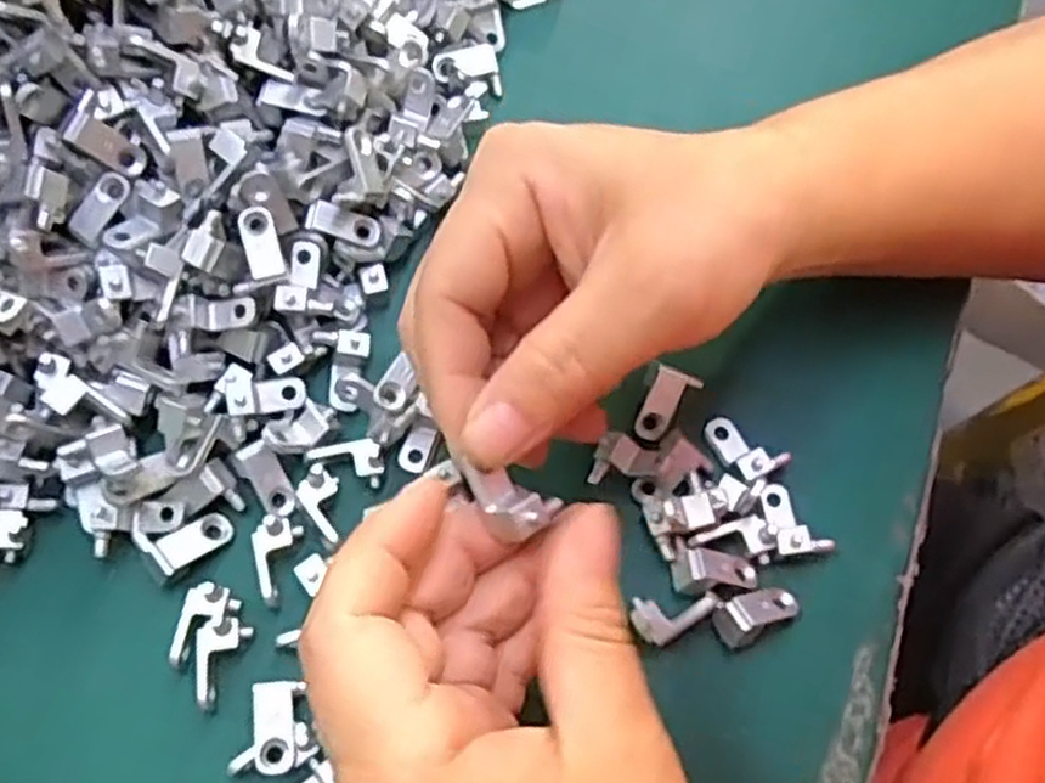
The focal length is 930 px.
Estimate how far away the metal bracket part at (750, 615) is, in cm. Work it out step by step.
Opposite edges: (717, 636), (791, 593)
Actual size ≈ 2.4 cm
Size in pixels = √((791 − 717)² + (636 − 593)²) = 86 px
Distance = focal length × actual size / size in pixels = 930 × 2.4 / 86 = 26.0 cm
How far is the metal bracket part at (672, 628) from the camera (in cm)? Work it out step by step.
Opposite edges: (630, 611), (720, 604)
Actual size ≈ 2.5 cm
Size in pixels = √((720 − 630)² + (611 − 604)²) = 90 px
Distance = focal length × actual size / size in pixels = 930 × 2.5 / 90 = 25.8 cm
